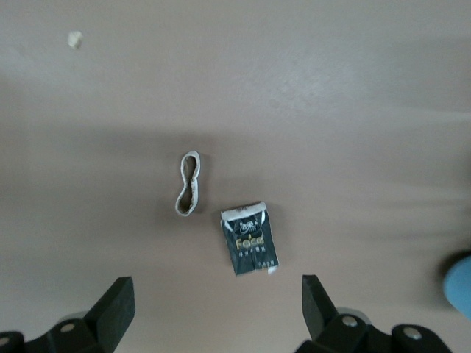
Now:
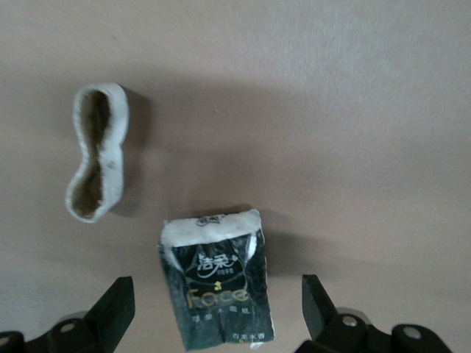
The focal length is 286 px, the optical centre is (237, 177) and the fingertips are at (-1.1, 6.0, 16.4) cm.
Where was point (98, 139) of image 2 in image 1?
[190, 176]
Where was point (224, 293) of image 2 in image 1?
[252, 240]
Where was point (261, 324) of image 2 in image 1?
[271, 256]
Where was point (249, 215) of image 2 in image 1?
[260, 204]
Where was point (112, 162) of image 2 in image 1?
[195, 186]
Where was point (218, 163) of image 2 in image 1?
[243, 182]
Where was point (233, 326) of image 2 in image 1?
[258, 258]
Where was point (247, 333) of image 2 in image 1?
[265, 261]
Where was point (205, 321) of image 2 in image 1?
[245, 255]
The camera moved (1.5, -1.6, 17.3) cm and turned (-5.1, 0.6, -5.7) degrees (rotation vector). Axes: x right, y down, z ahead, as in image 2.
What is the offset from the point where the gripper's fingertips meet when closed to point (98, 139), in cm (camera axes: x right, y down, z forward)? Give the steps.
In image 1: (190, 176)
Lens distortion: small
Corrected for the turn = (190, 176) rotated by (5.1, -0.6, 5.7) degrees = (188, 146)
Shift in x = 188 − 98 = 90 px
Pixels from centre = 188 − 237 = -49 px
Depth = (focal length × move right − pixels from centre × move ahead) / shift = (286 × 1.5 − (-49) × 17.3) / 90 = (429 − (-847.7)) / 90 = 1276.7 / 90 = 14.2 cm
Right of the camera = (x − centre x) × depth / focal length = (98 − 237) × 14.2 / 286 = -6.9 cm
Down from the camera = (y − centre y) × depth / focal length = (139 − 177) × 14.2 / 286 = -1.9 cm
Offset = (right, down, depth) − fingertips = (-6.9, -1.9, 14.2) − (-1.1, 6.0, 16.4) = (-5.8, -7.9, -2.2) cm
Is that point where the fingertips would close? no
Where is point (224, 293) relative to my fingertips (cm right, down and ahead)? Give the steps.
In image 1: (252, 240)
Lens distortion: small
Corrected for the turn = (252, 240) rotated by (5.1, -0.6, 5.7) degrees = (244, 215)
Shift in y = 215 − 293 = -78 px
Pixels from centre = 215 − 177 = 38 px
Depth = (focal length × move down − pixels from centre × move ahead) / shift = (286 × (-1.6) − 38 × 17.3) / (-78) = (-457.6 − 657.4) / (-78) = -1115 / (-78) = 14.3 cm
Right of the camera = (x − centre x) × depth / focal length = (224 − 237) × 14.3 / 286 = -0.7 cm
Down from the camera = (y − centre y) × depth / focal length = (293 − 177) × 14.3 / 286 = 5.8 cm
Offset = (right, down, depth) − fingertips = (-0.7, 5.8, 14.3) − (-1.1, 6.0, 16.4) = (0.4, -0.2, -2.1) cm
Is that point where the fingertips would close? yes
